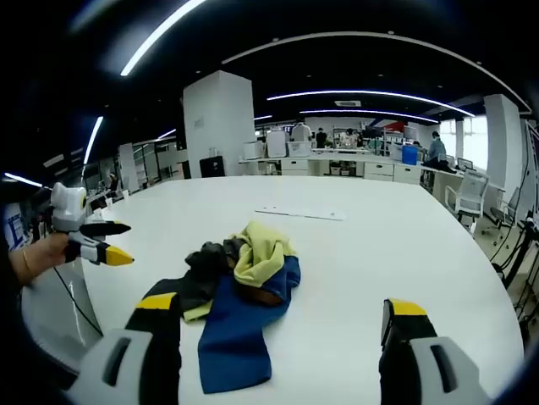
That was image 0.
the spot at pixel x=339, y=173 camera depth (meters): 4.4
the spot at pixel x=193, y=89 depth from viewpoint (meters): 2.6
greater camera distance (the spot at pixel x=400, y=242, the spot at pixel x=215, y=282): spot at pixel x=400, y=242
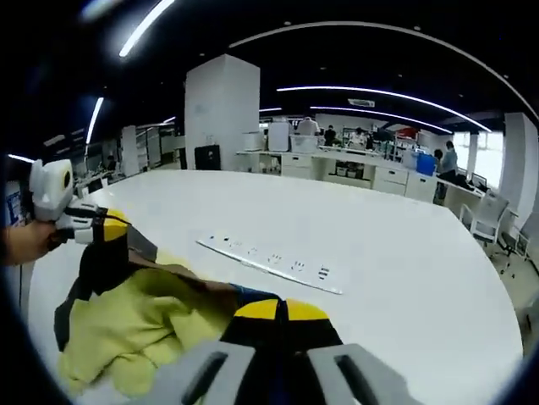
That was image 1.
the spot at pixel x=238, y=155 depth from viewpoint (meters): 2.7
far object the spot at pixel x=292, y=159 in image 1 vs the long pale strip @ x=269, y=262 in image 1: spot at pixel x=292, y=159 in image 1
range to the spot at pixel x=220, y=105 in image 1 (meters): 2.3
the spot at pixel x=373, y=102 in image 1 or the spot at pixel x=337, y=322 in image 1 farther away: spot at pixel x=373, y=102 in image 1
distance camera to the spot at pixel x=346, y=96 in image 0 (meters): 4.5
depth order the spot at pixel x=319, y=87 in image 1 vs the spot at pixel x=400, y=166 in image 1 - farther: spot at pixel x=319, y=87 in image 1
